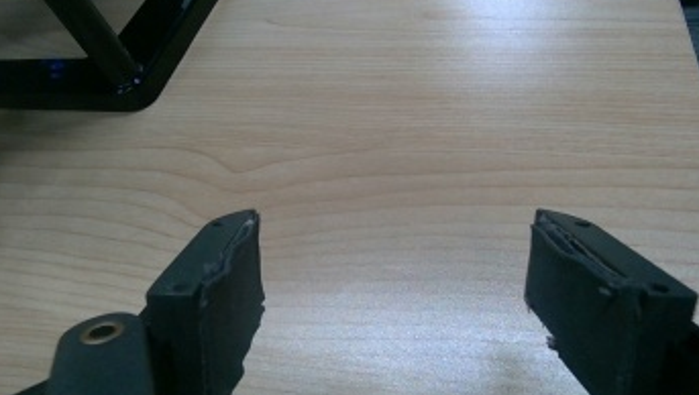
Prompt: Between the spot at (422, 180) and the spot at (571, 251), what's closest to the camera?
Response: The spot at (571, 251).

Prompt: Can you tell if the spot at (3, 121) is more than 60 centimetres away from the camera?
Response: No.

Prompt: What's the distance from my viewpoint to the spot at (496, 184)?
Response: Around 17.2 centimetres.

Prompt: Straight-line distance, the spot at (137, 379) to the spot at (496, 184)?
Response: Around 14.6 centimetres.

Prompt: The spot at (137, 379): more than 10 centimetres from the lens or not?
Response: No.

Prompt: For the log: distance between the spot at (204, 214) and the spot at (3, 121)?
Response: Around 16.0 centimetres.

Prompt: Camera-to-spot at (204, 214) range?
Response: Around 19.1 centimetres.

